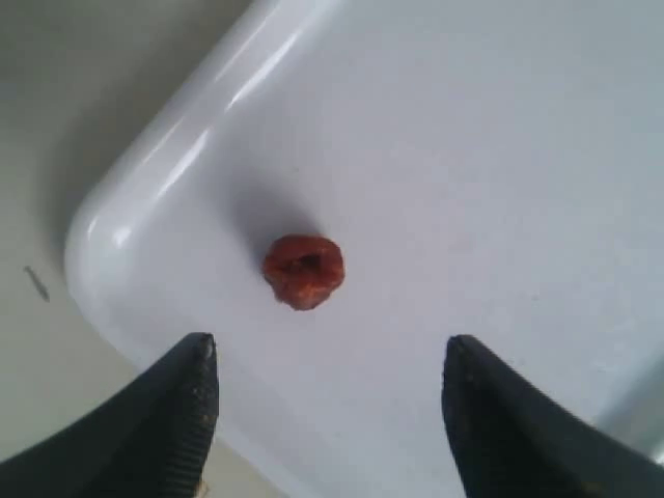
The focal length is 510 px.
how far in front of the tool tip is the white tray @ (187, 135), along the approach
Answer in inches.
2.6 inches
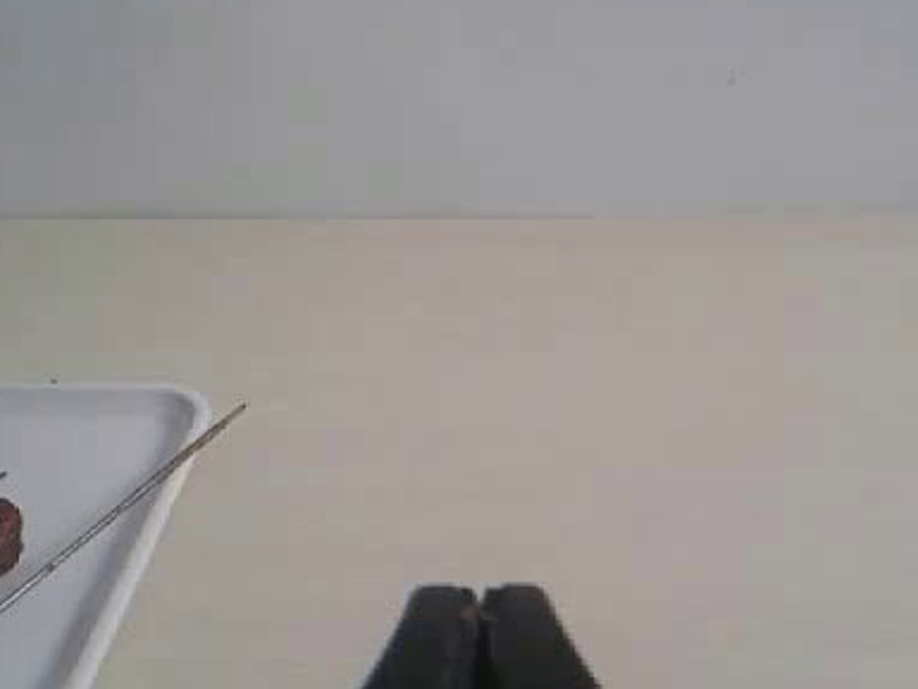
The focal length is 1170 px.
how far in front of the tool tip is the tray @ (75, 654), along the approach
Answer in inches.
9.2 inches
